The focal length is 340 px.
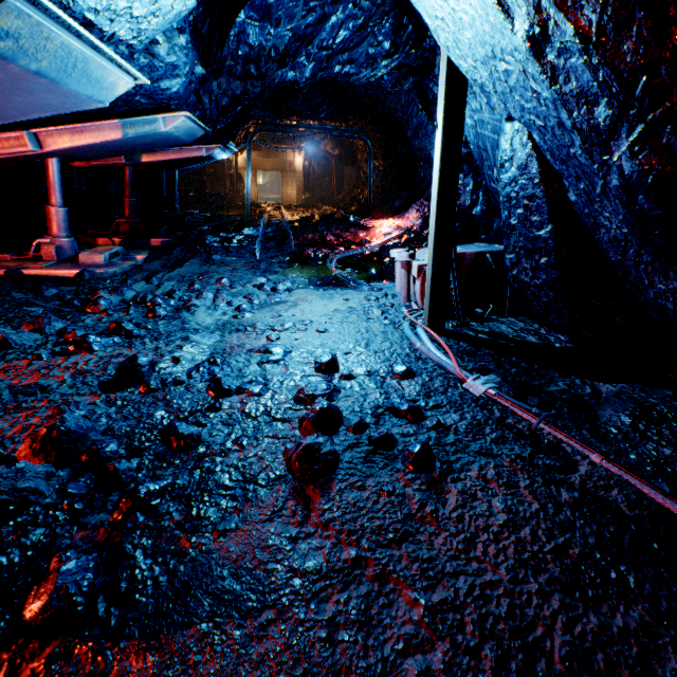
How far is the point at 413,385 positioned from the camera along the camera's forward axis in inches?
106

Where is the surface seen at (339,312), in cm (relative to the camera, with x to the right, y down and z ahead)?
(1, -32, 418)

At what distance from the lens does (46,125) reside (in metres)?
4.41

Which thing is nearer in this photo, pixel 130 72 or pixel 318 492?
pixel 318 492

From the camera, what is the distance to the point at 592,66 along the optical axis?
120 cm

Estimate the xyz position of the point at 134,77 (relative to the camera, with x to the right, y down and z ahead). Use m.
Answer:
(-1.70, -2.18, 2.82)

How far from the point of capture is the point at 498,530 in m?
1.57

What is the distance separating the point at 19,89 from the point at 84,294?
2688 millimetres

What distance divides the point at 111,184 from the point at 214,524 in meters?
13.3

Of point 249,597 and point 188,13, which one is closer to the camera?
point 249,597

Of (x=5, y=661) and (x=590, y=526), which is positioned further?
(x=590, y=526)

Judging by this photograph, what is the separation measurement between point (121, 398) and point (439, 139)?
3.24 m

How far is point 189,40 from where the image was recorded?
3596 millimetres

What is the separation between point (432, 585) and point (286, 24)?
23.8ft

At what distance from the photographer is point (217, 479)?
5.80 ft

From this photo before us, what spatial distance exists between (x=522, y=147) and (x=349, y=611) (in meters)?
3.49

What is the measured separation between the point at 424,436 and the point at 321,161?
25954 millimetres

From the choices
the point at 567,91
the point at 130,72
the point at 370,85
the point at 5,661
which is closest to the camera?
the point at 5,661

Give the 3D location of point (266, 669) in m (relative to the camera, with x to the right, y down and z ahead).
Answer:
(-0.23, 1.06, 1.08)

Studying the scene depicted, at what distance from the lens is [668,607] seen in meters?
1.31

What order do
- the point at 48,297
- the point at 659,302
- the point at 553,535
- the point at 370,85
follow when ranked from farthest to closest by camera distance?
the point at 370,85 > the point at 48,297 > the point at 659,302 > the point at 553,535

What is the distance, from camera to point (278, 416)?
7.46 ft

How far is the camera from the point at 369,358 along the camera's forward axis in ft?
10.1
